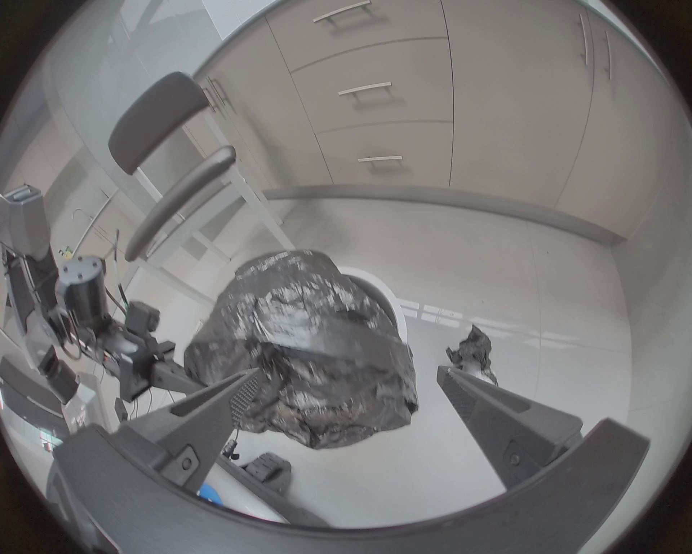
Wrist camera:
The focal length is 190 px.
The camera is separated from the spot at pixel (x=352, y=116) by 0.459 m.
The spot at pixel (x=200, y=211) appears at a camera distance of 0.341 m.
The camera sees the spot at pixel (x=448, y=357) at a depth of 0.363 m.
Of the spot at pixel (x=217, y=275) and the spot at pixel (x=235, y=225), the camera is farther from the spot at pixel (x=235, y=225).
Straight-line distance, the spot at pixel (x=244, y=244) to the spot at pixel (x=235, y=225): 0.258 m.
